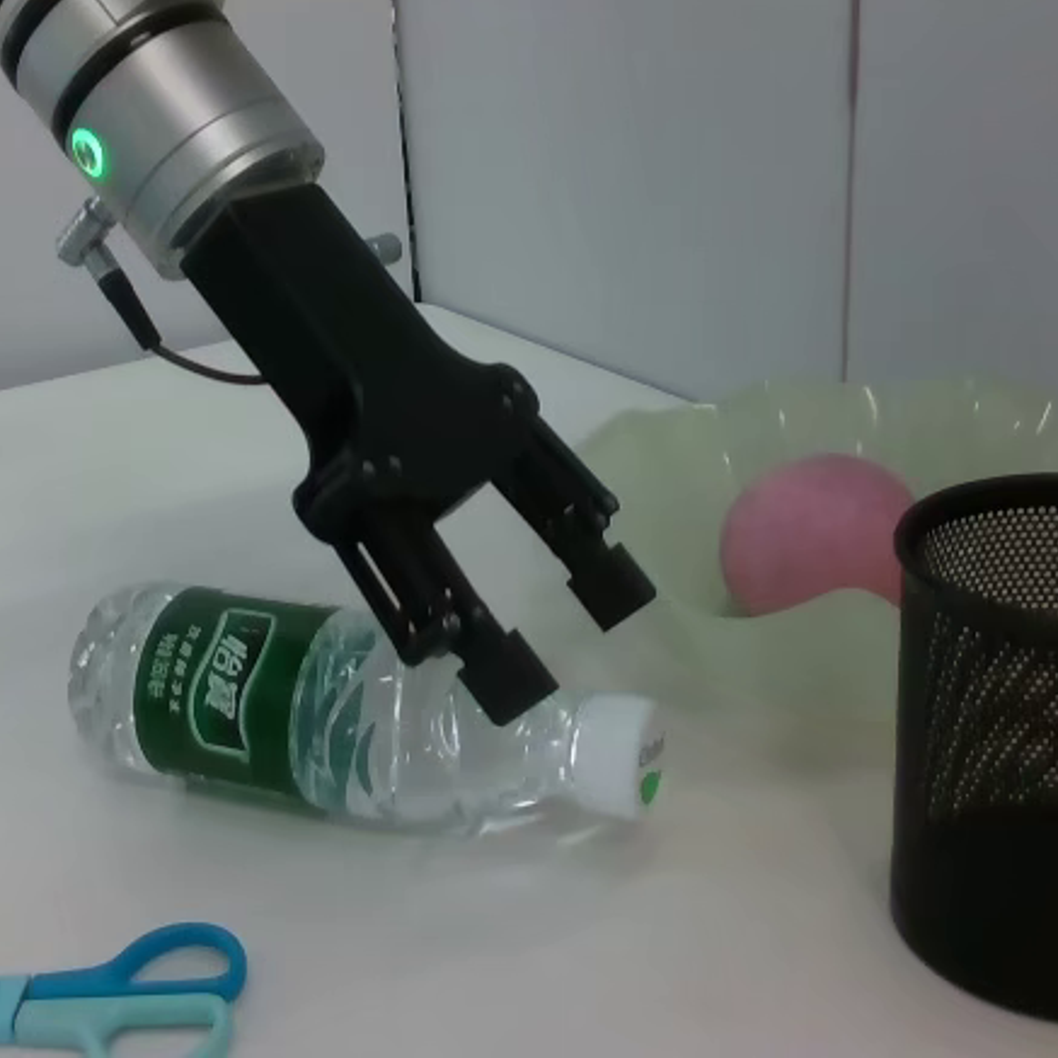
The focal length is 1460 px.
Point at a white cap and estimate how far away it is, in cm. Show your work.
Pixel: (618, 742)
Edges: (618, 696), (618, 817)
Apparent size = 817 - 696 = 121 px
Actual size ~ 3.2 cm
Depth = focal length * actual size / apparent size = 1460 * 3.2 / 121 = 38.6 cm
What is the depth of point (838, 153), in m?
0.618
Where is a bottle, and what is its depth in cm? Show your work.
Pixel: (199, 683)
Edges: (73, 655), (660, 779)
Apparent size = sqrt((660 - 73)**2 + (779 - 655)**2) = 600 px
Actual size ~ 18.2 cm
Depth = focal length * actual size / apparent size = 1460 * 18.2 / 600 = 44.3 cm
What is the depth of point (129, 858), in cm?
43.2
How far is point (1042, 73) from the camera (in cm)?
52.0
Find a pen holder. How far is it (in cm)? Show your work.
Pixel: (1018, 729)
Edges: (1014, 478), (1014, 1008)
Apparent size = 1008 - 478 = 530 px
Actual size ~ 12.6 cm
Depth = focal length * actual size / apparent size = 1460 * 12.6 / 530 = 34.7 cm
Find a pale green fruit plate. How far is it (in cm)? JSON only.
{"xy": [679, 466], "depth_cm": 57.8}
